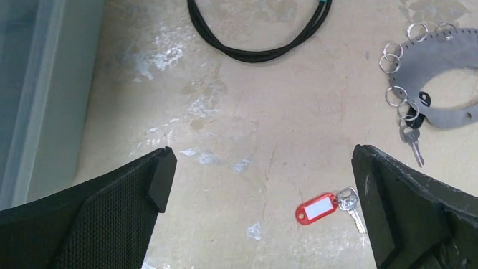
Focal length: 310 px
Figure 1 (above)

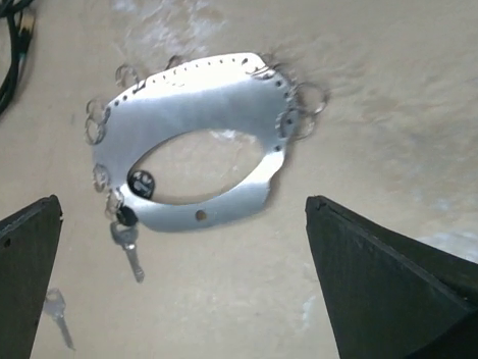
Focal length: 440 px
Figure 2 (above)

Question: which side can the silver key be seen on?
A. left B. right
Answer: A

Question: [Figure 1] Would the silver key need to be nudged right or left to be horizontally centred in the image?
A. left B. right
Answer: A

